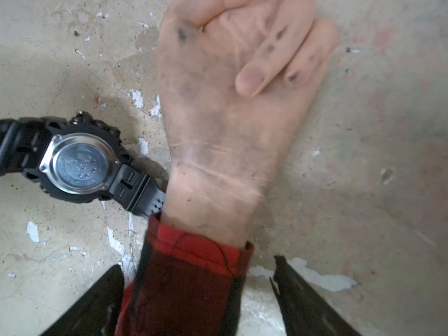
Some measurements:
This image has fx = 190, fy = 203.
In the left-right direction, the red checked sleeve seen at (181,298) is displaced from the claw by 0.7 centimeters to the left.
